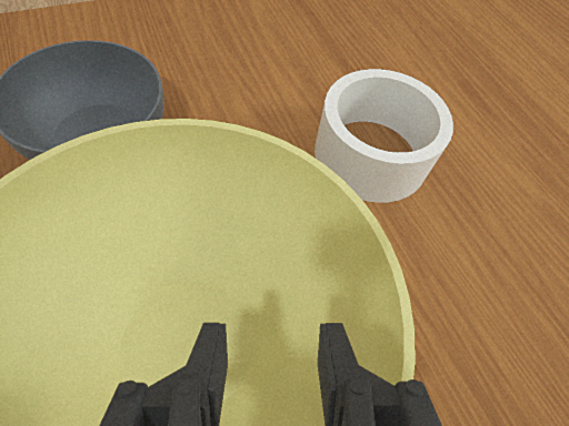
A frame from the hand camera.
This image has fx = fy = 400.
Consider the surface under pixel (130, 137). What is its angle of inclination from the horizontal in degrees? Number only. 80
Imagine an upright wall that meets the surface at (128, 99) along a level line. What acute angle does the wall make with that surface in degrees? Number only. 49
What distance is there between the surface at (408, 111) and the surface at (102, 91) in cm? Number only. 25.0
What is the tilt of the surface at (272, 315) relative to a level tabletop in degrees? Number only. 34
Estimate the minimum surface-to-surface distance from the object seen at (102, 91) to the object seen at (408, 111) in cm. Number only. 11.5
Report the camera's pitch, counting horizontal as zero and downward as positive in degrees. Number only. 58
